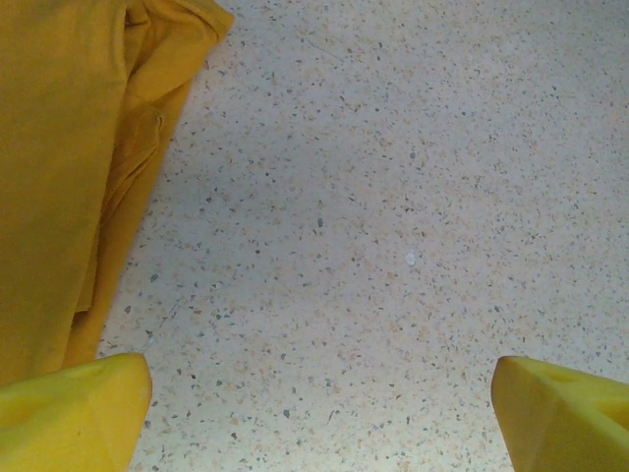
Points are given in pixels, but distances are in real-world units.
**Question:** For the log: distance between the spot at <492, 202> and the spot at <33, 88>? Reply in plain English.
**Answer:** The direct distance between the spot at <492, 202> and the spot at <33, 88> works out to 277 mm.

**Question:** From where the camera stands, is the spot at <501, 52> or the spot at <126, 27> closer? Reply in plain English.
**Answer:** When the spot at <501, 52> and the spot at <126, 27> are compared by distance to the camera, the closer is the spot at <126, 27>.

**Question:** Which lies at a shorter distance from the camera: the spot at <347, 20> or the spot at <260, 398>? Reply in plain English.
**Answer:** Looking at the spot at <347, 20> and the spot at <260, 398>, the camera sits closer to the spot at <260, 398>.

**Question:** Now determine: the spot at <492, 202> or the spot at <46, 25>, which is farther from the camera? Reply in plain English.
**Answer:** Of the pair the spot at <492, 202> and the spot at <46, 25>, the one farther out is the spot at <492, 202>.

**Question:** Tell me the distance from the camera to the spot at <33, 88>. Reply in plain English.
**Answer:** In camera coordinates, the spot at <33, 88> has a depth of 165 mm.

**Question:** If you stretched a string from the spot at <501, 52> straight to the spot at <126, 27>, how long would it be? Reply in plain English.
**Answer:** A straight line from the spot at <501, 52> to the spot at <126, 27> would be 282 mm long.

**Question:** Estimate the real-world distance between the spot at <46, 25> and the spot at <260, 398>. Reply in plain English.
**Answer:** The Euclidean distance from the spot at <46, 25> to the spot at <260, 398> measures 200 mm.

